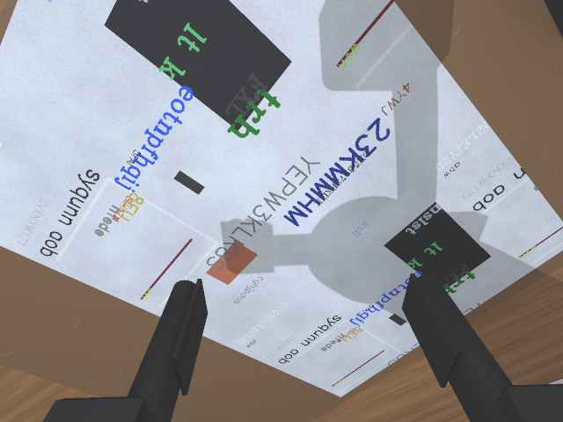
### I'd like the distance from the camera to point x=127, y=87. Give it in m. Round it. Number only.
0.13

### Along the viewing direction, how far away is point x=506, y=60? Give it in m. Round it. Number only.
0.13

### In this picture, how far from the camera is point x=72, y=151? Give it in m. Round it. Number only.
0.14

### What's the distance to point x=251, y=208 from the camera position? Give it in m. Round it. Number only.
0.16

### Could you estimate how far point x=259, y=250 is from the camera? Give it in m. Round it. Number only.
0.17

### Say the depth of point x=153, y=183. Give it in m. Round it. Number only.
0.15

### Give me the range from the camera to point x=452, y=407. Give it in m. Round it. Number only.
0.29

